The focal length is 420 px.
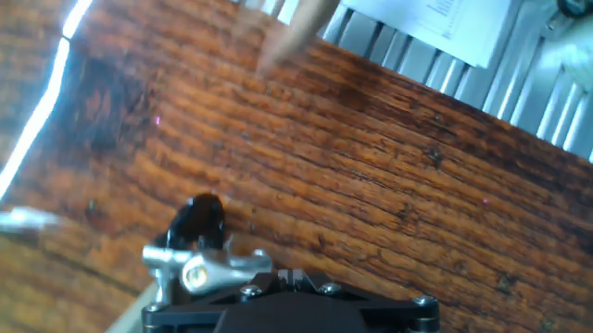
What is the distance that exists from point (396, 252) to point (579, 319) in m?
0.256

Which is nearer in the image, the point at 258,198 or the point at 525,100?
the point at 258,198

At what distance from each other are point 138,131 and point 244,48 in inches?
6.01

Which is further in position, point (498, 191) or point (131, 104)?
point (498, 191)

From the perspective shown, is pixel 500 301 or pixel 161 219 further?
pixel 500 301

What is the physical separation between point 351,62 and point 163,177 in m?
0.257

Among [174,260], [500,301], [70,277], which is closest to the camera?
[174,260]

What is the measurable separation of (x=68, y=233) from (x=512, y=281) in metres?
0.522

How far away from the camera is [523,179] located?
0.524 m

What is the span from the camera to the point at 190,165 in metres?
0.474

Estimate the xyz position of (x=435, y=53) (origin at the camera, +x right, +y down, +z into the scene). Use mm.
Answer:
(168, -135, 518)

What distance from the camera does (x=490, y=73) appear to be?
526 millimetres

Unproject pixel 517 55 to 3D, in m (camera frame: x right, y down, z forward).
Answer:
(0.276, -0.136, 0.532)

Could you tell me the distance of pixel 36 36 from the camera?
1.503 feet

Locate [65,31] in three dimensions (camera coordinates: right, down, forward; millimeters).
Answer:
(-257, -144, 462)

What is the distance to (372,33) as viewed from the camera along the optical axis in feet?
1.666

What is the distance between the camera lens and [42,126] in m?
0.456

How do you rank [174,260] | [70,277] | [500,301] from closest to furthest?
[174,260]
[70,277]
[500,301]

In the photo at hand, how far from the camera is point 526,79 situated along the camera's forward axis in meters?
0.533

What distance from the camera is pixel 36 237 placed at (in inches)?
17.81

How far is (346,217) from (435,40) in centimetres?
24.4

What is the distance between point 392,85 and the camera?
1.665ft

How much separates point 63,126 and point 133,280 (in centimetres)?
18.6
